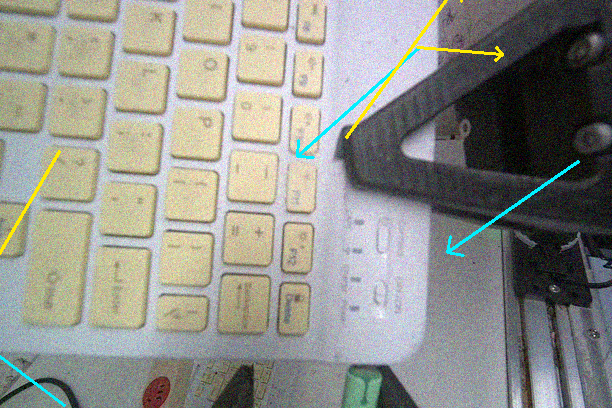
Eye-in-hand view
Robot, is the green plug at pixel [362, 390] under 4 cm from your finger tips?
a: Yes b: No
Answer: a
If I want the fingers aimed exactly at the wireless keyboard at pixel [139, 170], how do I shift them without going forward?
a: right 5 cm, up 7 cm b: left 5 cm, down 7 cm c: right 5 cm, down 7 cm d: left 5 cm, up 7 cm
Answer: d
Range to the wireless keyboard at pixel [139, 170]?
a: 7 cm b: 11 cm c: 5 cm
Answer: a
